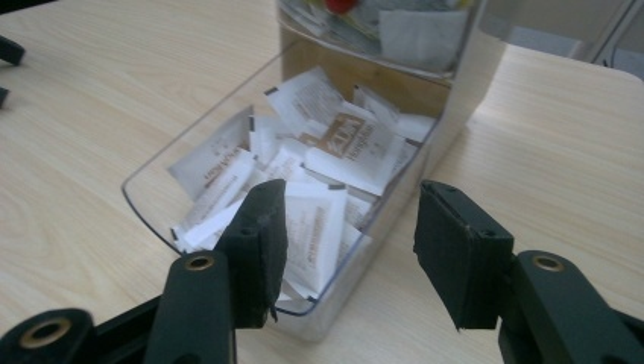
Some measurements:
Q: Determine whether the surface at x=333, y=308 is positioned at a distance of less than 10 cm from the camera.
A: no
Q: What's the distance from my viewpoint to the surface at x=231, y=202 (centimetres)? Number only.
A: 17.9
Q: distance from the surface at x=145, y=61 to the surface at x=310, y=26 (centimetres)? Number only.
A: 27.9
Q: Not the pixel distance, the real one: how far is the surface at x=231, y=202 from the surface at x=634, y=232 (centimetres)? Number only.
A: 28.2
